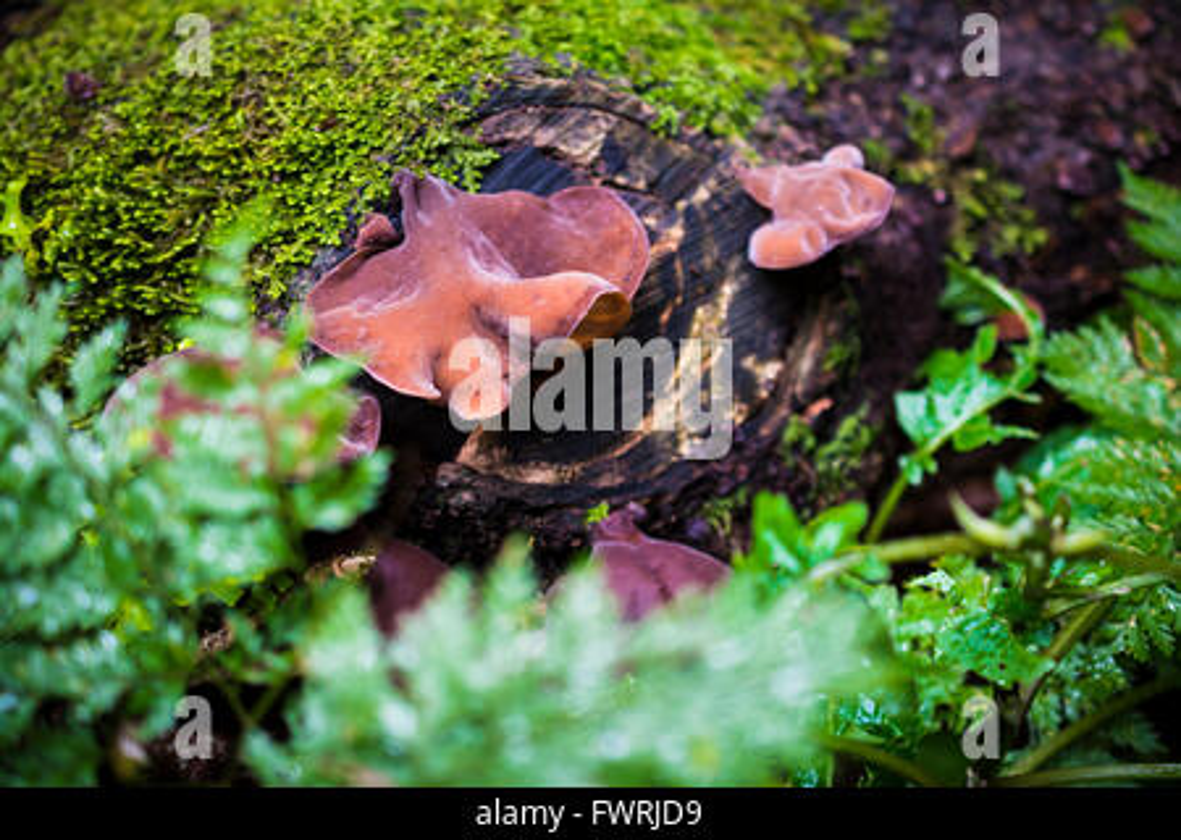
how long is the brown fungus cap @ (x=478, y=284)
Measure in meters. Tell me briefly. 0.065 m, roughly.
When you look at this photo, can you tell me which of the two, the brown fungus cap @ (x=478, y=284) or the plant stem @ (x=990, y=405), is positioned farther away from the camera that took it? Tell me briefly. The plant stem, it's more distant.
